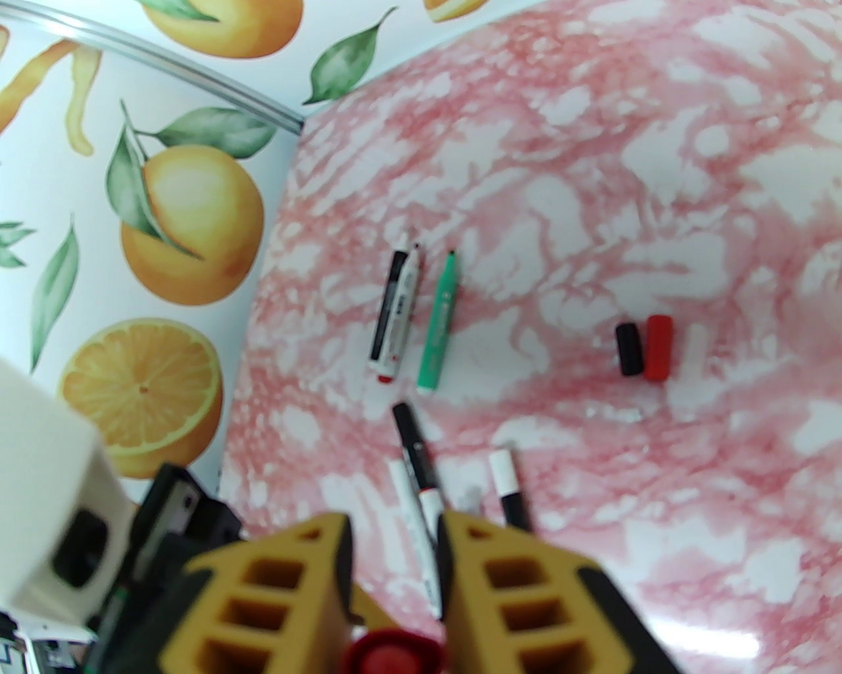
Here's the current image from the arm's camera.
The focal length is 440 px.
If the loose red cap at (658, 347) stays put and the fitted red cap at (392, 655) is nudged so they separate, which way is the fitted red cap at (392, 655) nudged, right or left, as the camera sees it?
[a] left
[b] right

[a] left

Would the white red-ended pen at (403, 316) need a longer hook than the fitted red cap at (392, 655) to pull it in to the camera?
[a] yes
[b] no

[a] yes

Viewing this photo on a small screen that starts at the top and scrolls down, which of the white red-ended pen at (403, 316) or the fitted red cap at (392, 655) comes into view last?
[a] the white red-ended pen
[b] the fitted red cap

[b] the fitted red cap

Would the camera flash's light be weaker by the time it reached the fitted red cap at (392, 655) than at the loose red cap at (658, 347)?
[a] no
[b] yes

[a] no

Ignoring the half of the frame that the loose red cap at (658, 347) is missing from, which half remains to look at, right or left?
[a] left
[b] right

[b] right

If the true camera distance of the loose red cap at (658, 347) were mistakenly recorded as the distance of the white red-ended pen at (403, 316), would the recorded value for the white red-ended pen at (403, 316) be too high or too low?
[a] too low
[b] too high

[a] too low

